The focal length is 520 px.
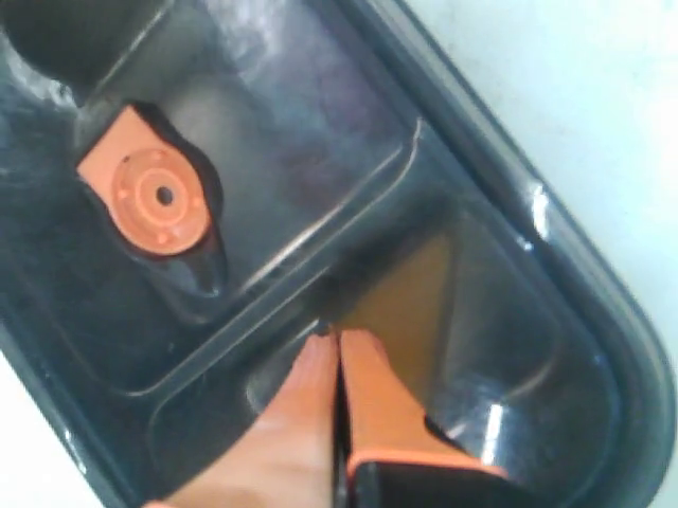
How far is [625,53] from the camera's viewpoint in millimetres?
157

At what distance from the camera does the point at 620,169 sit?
16.3 centimetres

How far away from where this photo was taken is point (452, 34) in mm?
172

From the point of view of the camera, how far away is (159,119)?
0.490 feet

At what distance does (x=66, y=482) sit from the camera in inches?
10.25

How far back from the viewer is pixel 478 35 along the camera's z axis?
6.66 inches

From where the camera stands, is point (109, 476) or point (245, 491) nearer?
point (245, 491)

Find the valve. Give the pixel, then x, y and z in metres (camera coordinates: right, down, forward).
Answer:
(142, 210), at (-0.055, -0.006, 0.149)

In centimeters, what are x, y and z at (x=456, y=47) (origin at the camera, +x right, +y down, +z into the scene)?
(3.9, -6.1, 17.2)

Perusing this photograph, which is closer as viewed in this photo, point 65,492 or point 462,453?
point 462,453

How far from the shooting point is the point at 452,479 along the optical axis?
0.064 m

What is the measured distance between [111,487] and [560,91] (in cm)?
18.6

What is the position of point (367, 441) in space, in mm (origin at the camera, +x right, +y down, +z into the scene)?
(4, 30, 74)

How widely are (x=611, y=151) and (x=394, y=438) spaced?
0.421 ft

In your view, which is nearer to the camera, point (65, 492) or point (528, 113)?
point (528, 113)

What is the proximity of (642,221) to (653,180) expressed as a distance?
1.3 centimetres

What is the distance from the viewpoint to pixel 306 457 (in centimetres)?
7.0

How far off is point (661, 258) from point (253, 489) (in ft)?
0.494
